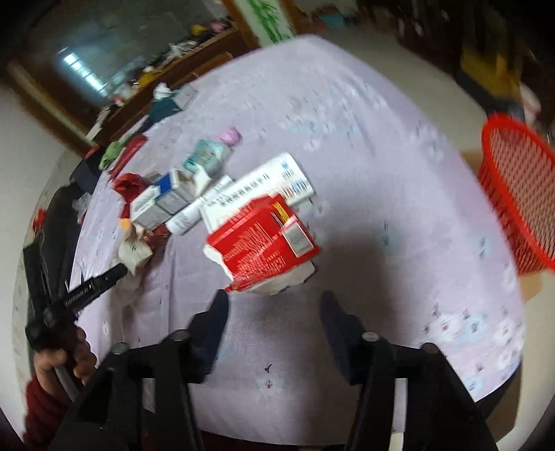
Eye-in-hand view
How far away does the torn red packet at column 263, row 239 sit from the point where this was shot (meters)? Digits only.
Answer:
0.191
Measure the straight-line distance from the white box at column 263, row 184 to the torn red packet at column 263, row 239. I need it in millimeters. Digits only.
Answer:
55
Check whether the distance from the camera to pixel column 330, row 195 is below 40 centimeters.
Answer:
Yep
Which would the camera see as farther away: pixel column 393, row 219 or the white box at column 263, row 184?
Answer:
white box at column 263, row 184
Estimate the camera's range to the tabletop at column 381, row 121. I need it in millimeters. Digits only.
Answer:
204
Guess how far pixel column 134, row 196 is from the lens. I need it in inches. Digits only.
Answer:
9.5
